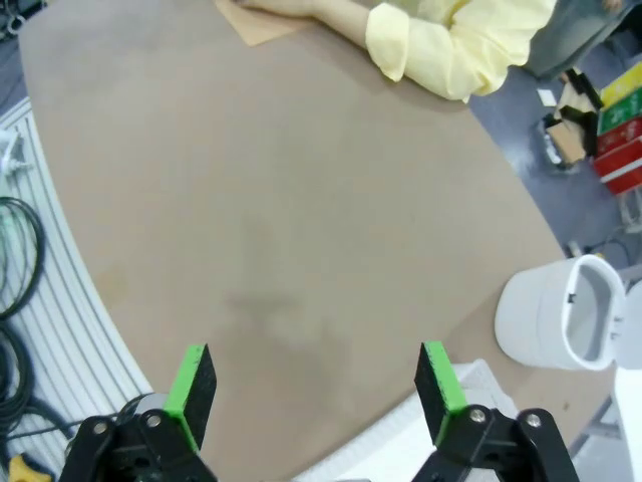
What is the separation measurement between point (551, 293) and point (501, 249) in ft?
0.444

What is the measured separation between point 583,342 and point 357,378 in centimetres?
32.2

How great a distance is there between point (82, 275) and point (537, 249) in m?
0.724

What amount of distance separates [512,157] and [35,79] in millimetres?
1857

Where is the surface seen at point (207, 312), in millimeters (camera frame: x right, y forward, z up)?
(-131, 404, -72)

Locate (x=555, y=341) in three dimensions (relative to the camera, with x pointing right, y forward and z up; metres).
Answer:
(0.261, 0.339, -0.102)

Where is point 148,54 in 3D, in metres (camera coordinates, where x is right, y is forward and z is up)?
(-0.261, 0.455, 0.296)

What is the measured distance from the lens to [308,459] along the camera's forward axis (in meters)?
0.387

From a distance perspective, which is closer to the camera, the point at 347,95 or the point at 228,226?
the point at 228,226

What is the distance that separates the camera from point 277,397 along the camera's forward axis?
1.304 ft

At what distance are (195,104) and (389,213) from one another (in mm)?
300

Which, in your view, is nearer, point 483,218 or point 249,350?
point 249,350

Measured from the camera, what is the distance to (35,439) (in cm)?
43.8

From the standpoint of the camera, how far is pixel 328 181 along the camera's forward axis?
18.03 inches

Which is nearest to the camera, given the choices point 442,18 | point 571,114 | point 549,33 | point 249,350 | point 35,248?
point 249,350

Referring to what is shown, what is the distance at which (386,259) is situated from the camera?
450 mm

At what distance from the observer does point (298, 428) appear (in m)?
0.394

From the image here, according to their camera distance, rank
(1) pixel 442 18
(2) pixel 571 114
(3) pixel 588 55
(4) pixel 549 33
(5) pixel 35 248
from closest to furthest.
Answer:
(1) pixel 442 18
(5) pixel 35 248
(4) pixel 549 33
(2) pixel 571 114
(3) pixel 588 55

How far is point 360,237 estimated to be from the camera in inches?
17.74

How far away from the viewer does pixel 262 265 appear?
0.424 m

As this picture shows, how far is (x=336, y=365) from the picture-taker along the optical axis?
41.6 centimetres

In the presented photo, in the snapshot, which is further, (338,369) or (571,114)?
(571,114)

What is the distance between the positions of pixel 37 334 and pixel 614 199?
264.2 cm
